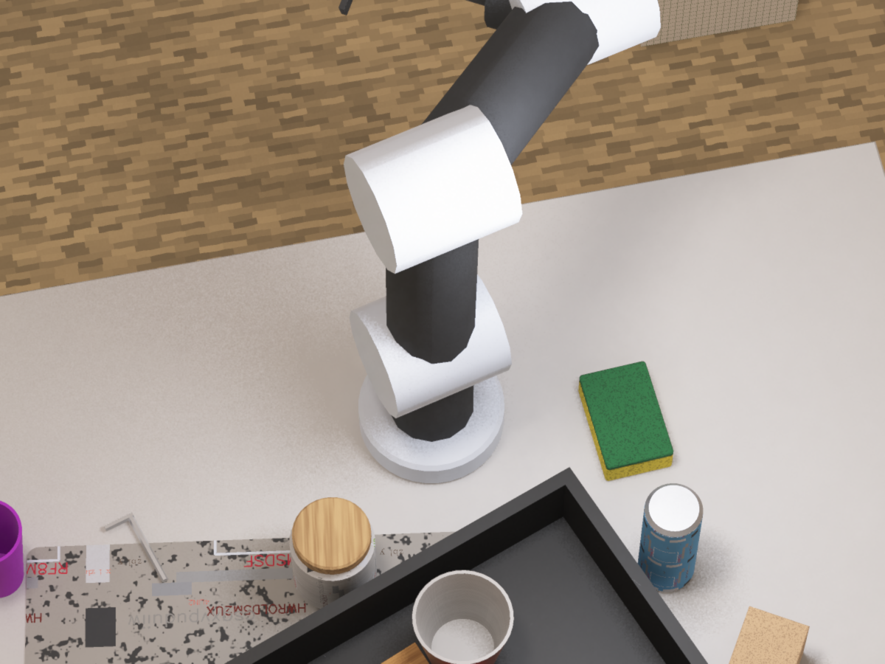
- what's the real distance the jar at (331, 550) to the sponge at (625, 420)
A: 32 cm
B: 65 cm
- A
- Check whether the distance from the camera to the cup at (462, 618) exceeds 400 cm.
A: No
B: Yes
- A
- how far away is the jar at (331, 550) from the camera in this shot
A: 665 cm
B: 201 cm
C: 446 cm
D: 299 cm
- D
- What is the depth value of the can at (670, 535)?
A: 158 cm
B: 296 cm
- B
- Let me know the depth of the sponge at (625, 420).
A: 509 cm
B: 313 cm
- B
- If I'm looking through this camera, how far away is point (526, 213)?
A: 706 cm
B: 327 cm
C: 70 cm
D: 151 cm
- B
